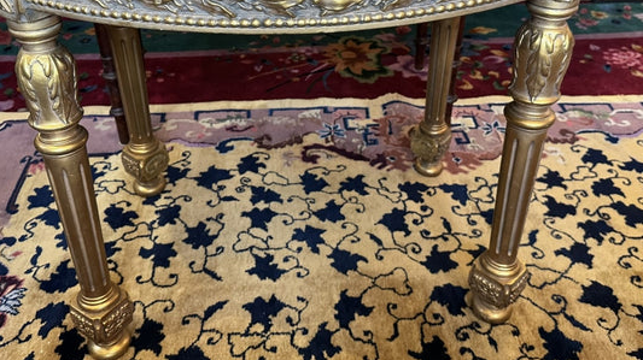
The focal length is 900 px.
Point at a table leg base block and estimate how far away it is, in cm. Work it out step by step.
Pixel: (496, 288)
Edge pixels: (485, 320), (503, 265)
Size in pixels = sqrt((503 - 485)^2 + (320 - 265)^2) = 58 px
Actual size: about 8.1 cm
Depth = focal length * actual size / size in pixels = 900 * 8.1 / 58 = 125.7 cm
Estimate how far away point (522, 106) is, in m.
1.116
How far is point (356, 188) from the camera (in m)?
1.592
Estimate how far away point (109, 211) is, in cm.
154.4
